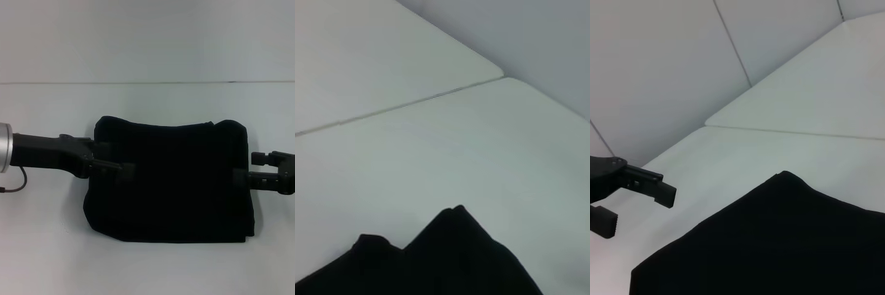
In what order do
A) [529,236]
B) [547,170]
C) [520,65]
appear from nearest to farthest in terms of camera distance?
[529,236] → [547,170] → [520,65]

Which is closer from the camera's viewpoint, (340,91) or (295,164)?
(295,164)

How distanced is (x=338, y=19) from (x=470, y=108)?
0.708 ft

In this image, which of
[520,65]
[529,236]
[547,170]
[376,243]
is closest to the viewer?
[376,243]

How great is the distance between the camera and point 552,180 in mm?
638

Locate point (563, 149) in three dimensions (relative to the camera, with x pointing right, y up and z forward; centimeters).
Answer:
(14.9, -0.3, 72.5)

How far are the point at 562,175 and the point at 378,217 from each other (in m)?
0.28

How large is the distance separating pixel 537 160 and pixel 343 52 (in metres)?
0.26

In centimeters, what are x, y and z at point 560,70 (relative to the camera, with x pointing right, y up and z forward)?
(17.1, 11.2, 86.0)

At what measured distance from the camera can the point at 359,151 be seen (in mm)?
529

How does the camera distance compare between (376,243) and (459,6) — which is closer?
(376,243)

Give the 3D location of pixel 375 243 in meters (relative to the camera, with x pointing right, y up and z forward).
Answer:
(-0.047, -0.068, 0.421)

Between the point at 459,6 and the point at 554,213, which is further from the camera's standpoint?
the point at 459,6

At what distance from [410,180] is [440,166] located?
53 millimetres

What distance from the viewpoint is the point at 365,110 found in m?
0.60

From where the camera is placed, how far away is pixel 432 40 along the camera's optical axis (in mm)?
869

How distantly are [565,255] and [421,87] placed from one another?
288mm

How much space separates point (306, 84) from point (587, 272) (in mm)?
324

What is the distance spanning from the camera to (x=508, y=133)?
70.0 cm

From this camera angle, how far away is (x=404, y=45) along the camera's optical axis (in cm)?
80.5

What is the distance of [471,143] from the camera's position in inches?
25.13

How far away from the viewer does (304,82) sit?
59.8 centimetres

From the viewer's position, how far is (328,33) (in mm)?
730
